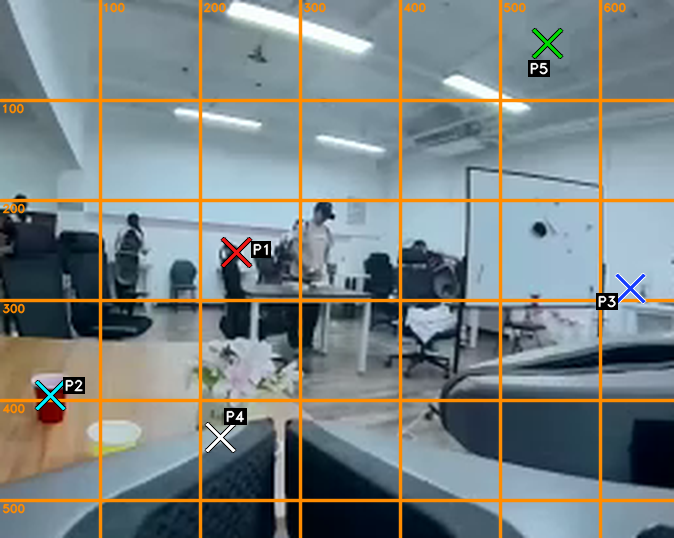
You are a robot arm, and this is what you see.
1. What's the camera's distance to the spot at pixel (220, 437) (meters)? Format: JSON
{"result_m": 0.09}
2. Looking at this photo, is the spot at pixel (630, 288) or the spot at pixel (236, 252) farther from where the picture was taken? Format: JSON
{"result": "spot at pixel (630, 288)"}
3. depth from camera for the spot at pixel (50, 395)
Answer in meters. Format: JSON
{"result_m": 0.59}
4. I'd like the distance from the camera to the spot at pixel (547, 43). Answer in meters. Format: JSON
{"result_m": 4.04}
